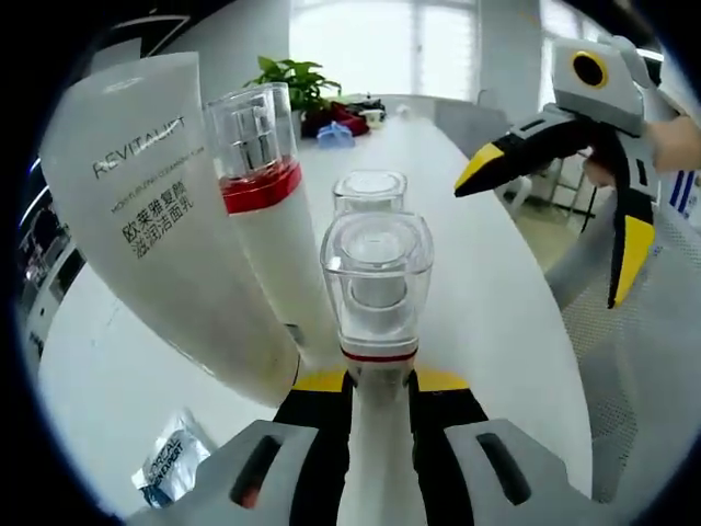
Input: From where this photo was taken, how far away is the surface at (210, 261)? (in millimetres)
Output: 58 millimetres
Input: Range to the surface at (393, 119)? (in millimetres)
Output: 1129 millimetres
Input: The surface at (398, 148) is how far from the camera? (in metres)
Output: 0.574 metres
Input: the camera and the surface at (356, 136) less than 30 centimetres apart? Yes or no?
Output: no
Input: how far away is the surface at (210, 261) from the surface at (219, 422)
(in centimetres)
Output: 14.0 centimetres
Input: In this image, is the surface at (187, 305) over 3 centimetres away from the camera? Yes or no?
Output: yes
